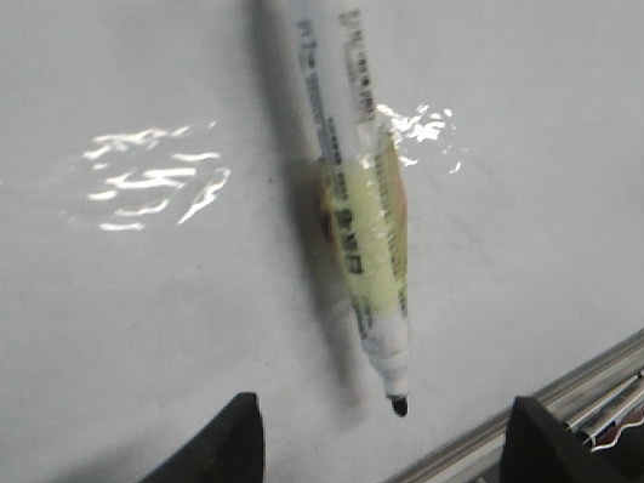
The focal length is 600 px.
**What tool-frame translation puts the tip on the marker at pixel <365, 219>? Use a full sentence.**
In gripper coordinates, the offset from the fingertips to the marker at pixel <365, 219> is 0.005 metres to the left, 0.028 metres up and 0.055 metres forward.

